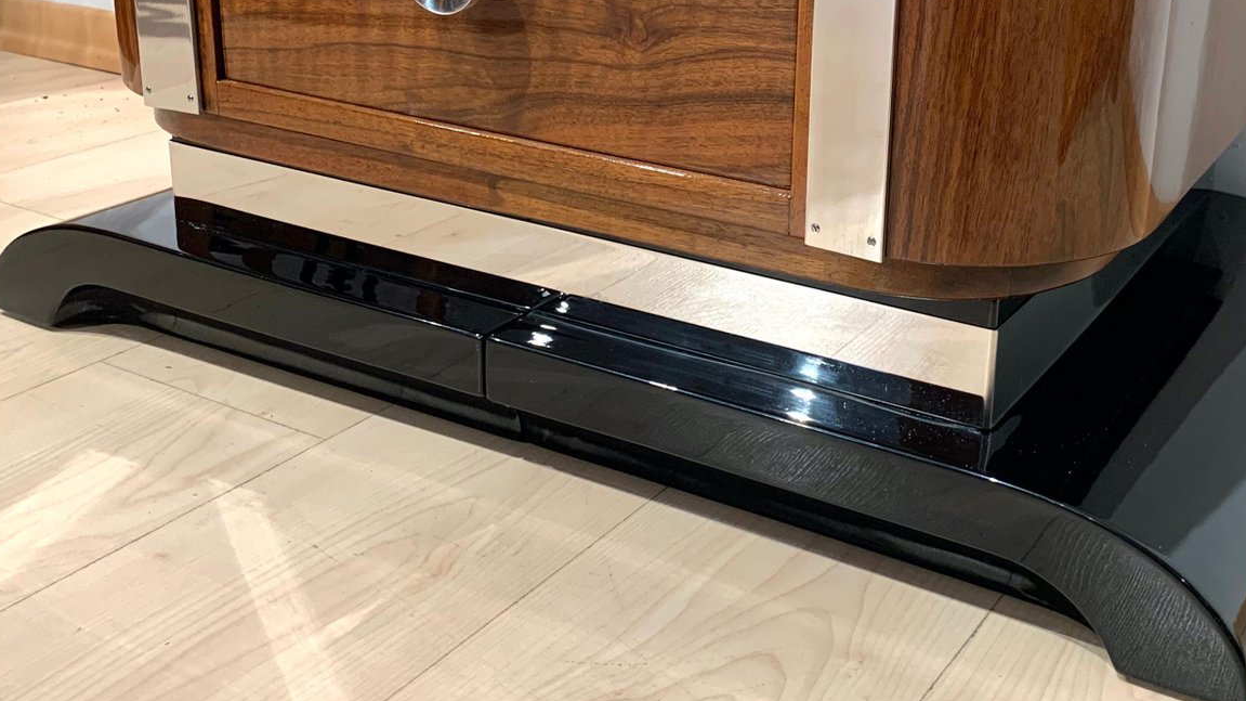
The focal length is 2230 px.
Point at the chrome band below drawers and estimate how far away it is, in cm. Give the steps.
Pixel: (604, 272)
Edge pixels: (170, 167), (994, 359)
Apparent size = sqrt((994 - 170)**2 + (359 - 167)**2) = 846 px
Real size ~ 37.7 cm
Depth = focal length * real size / apparent size = 2230 * 37.7 / 846 = 99.4 cm
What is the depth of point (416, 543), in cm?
95.4
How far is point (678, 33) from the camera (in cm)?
92.7
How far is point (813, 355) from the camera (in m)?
0.95
